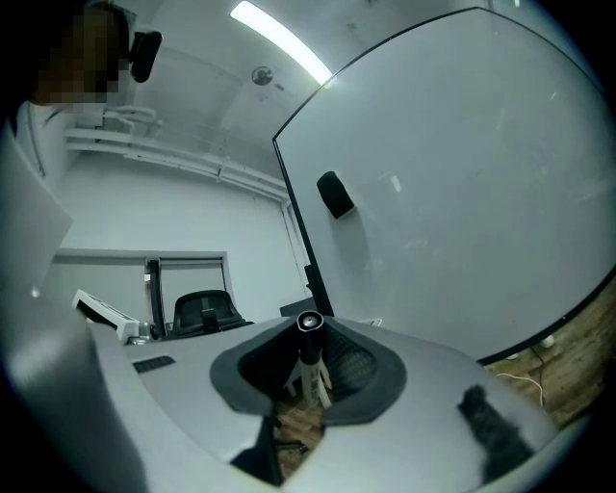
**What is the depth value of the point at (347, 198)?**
28.8 cm

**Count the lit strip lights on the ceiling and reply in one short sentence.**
There is one lit strip light on the ceiling.

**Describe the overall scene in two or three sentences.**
A fisheye view shows an indoor room with white walls, exposed white pipes near the ceiling and a large black-framed whiteboard tilted across the right side. A black mesh-backed office chair stands in the background, and a patch of wood-look floor is visible at the lower right. Part of a person with a pixelated face is at the upper left.

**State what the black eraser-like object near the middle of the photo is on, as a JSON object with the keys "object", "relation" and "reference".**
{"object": "black eraser-like object", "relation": "on", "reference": "whiteboard"}

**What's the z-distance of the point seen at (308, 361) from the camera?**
9.6 cm

